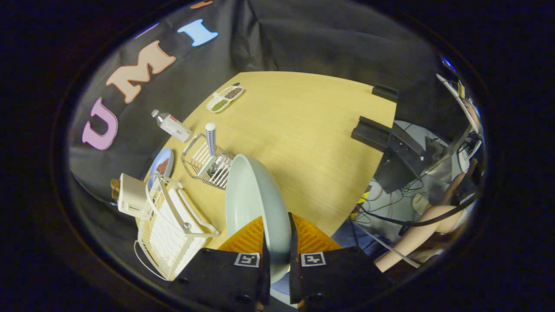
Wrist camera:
what is distance between the spot at pixel (225, 82) and the spot at pixel (338, 117)
I need it in cm. Digits only.
Answer: 78.0
Is the spot at pixel (182, 126) more than 32cm from where the picture was taken? Write 1 for yes and 0 for no.
Answer: 1
Could you check which is nearer to the camera, the spot at pixel (230, 86) or the spot at pixel (225, 82)?
Answer: spot at pixel (230, 86)
So how far away from us is the spot at pixel (338, 117) in this picture (cm)? Digits only.
Answer: 32.2
Estimate the distance that separates the spot at pixel (208, 238) and the spot at pixel (230, 86). I need it in cm. Digits only.
Answer: 69.3
